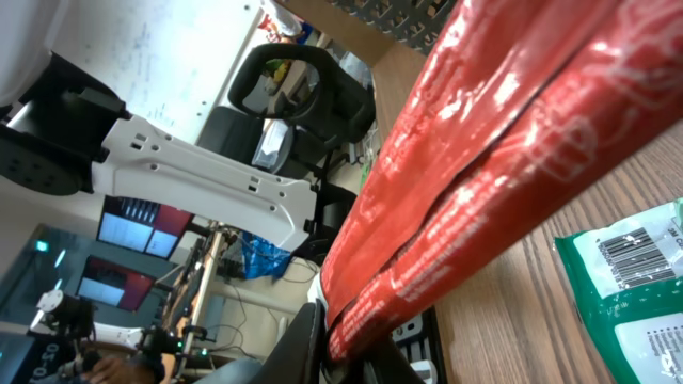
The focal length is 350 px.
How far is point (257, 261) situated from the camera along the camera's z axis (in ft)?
9.523

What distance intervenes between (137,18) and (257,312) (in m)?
2.288

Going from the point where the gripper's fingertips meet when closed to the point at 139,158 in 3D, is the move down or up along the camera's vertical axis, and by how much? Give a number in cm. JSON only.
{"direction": "up", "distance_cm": 6.3}

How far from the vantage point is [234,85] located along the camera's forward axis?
57.51 inches

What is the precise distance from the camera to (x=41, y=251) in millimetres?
3141

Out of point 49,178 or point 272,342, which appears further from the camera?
point 272,342

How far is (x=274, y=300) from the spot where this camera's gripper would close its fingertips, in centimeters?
175.6

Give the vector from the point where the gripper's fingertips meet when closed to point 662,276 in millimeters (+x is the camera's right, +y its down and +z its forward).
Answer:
(212, 21, 129)

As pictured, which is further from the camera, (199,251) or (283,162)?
(283,162)

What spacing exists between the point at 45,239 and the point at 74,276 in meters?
0.425

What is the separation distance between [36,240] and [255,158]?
7.555ft

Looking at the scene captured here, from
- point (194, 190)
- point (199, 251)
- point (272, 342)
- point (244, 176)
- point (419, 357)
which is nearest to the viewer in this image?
point (194, 190)

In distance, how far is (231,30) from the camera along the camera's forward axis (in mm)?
2385

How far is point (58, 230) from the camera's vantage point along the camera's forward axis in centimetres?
319.6

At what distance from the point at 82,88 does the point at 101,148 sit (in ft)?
0.180

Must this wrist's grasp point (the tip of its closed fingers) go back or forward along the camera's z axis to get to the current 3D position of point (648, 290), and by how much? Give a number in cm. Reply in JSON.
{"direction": "forward", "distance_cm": 13.2}

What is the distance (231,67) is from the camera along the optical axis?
2563mm

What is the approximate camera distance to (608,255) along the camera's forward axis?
0.823 ft

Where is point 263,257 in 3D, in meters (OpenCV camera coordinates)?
(-0.620, 0.548, 2.866)

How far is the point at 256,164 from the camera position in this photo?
2.607 metres

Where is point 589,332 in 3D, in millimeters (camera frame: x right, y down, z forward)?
(178, 100, 242)

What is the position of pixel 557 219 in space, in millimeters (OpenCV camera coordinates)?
(198, 25, 310)

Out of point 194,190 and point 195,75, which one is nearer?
point 194,190

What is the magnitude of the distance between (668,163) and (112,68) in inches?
123.65

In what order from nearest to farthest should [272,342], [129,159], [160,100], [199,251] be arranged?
[129,159]
[199,251]
[272,342]
[160,100]

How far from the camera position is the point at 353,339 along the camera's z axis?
73 mm

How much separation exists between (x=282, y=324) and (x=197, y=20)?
2141mm
